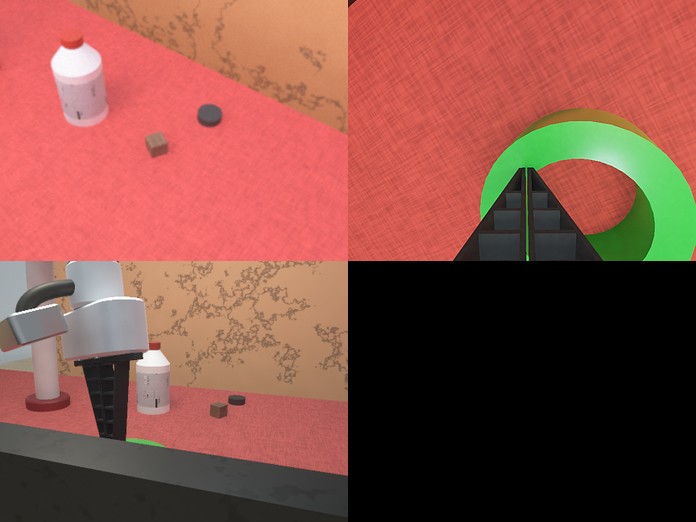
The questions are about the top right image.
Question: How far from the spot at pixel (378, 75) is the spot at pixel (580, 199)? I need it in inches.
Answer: around 7.1in

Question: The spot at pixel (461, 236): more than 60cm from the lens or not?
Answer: no

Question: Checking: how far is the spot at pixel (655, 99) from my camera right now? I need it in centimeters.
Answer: around 16.7cm

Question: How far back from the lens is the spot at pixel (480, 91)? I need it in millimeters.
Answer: around 191mm

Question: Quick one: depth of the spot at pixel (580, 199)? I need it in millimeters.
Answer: around 192mm

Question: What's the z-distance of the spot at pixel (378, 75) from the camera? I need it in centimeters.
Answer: around 20.5cm

